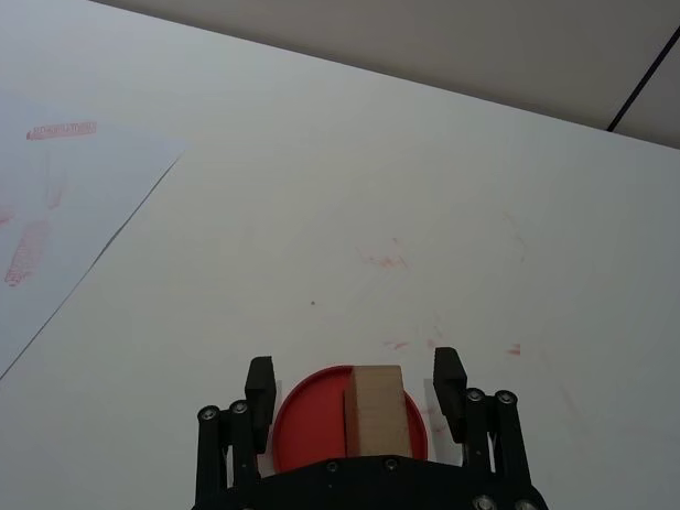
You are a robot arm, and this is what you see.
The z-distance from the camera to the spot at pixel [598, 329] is 0.247 metres.
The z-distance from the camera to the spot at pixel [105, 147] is 0.285 metres.
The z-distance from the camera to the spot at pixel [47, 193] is 0.262 metres.
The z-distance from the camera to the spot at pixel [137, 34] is 0.356 metres.
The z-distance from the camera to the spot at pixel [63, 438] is 0.195 metres.
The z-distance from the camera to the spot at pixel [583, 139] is 0.335 metres.
